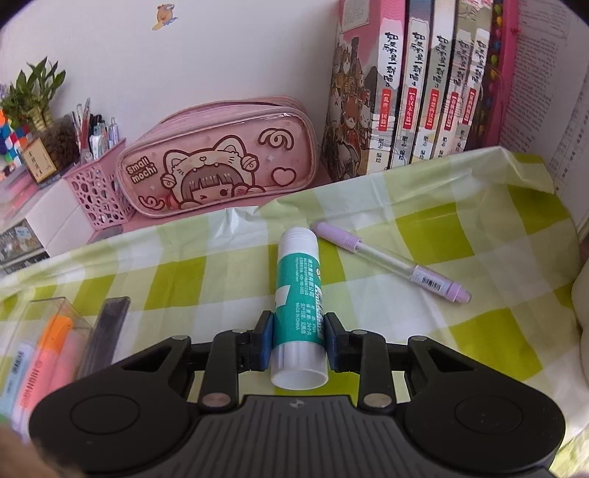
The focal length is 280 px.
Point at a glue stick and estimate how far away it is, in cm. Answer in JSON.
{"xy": [297, 360], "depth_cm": 11.3}
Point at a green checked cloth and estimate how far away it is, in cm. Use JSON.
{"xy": [481, 216], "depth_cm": 20.2}
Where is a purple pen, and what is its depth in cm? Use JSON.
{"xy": [432, 281], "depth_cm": 16.9}
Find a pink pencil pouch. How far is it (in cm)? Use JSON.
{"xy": [224, 152], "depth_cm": 25.9}
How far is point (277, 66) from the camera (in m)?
0.279
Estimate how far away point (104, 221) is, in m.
0.324
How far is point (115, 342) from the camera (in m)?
0.180
